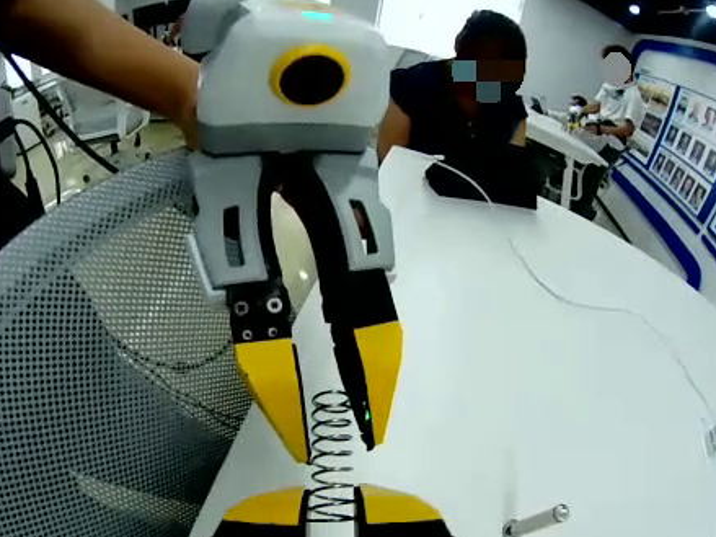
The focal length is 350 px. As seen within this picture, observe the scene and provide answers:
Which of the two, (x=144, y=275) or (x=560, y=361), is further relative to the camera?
(x=560, y=361)

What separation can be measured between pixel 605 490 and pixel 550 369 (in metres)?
0.136

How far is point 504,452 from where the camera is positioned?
0.724 ft

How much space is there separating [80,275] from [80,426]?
90mm

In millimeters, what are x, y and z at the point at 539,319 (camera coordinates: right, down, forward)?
(206, 50, 350)

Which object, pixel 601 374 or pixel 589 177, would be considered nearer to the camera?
pixel 601 374

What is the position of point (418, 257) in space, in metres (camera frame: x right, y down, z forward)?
(0.069, -0.014, 0.393)

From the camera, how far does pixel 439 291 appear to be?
35.1 centimetres

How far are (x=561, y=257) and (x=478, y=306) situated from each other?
246mm

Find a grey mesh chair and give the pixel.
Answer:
[53,410]

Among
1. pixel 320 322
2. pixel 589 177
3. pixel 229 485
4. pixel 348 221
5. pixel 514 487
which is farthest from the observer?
pixel 589 177

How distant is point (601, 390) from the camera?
0.284 meters

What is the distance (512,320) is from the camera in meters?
0.339

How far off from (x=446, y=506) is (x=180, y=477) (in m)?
0.199

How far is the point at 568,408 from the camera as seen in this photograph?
261 mm

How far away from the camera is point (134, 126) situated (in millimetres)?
1775

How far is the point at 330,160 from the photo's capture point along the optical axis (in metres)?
0.147

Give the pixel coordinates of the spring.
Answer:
(331, 448)

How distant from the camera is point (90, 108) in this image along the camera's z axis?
5.124ft
